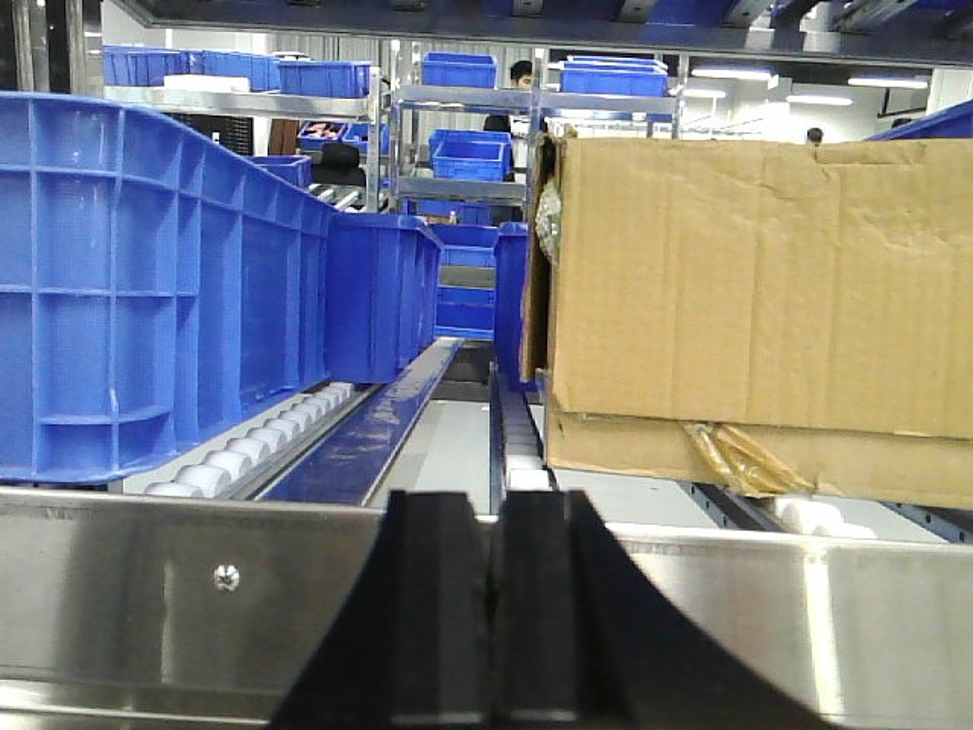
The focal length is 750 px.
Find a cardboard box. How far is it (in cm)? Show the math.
Pixel: (745, 304)
Endpoints: (747, 492), (749, 142)
Span in pixels = √((749 - 747)² + (492 - 142)²) = 350 px
Real span ≈ 18.9 cm
Distance from the camera = focal length · real span / span in pixels = 750 · 18.9 / 350 = 40.5 cm
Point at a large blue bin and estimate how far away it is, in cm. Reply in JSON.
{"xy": [137, 289], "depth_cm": 33.3}
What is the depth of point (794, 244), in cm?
40.8
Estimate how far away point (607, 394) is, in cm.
42.0
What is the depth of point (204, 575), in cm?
25.6
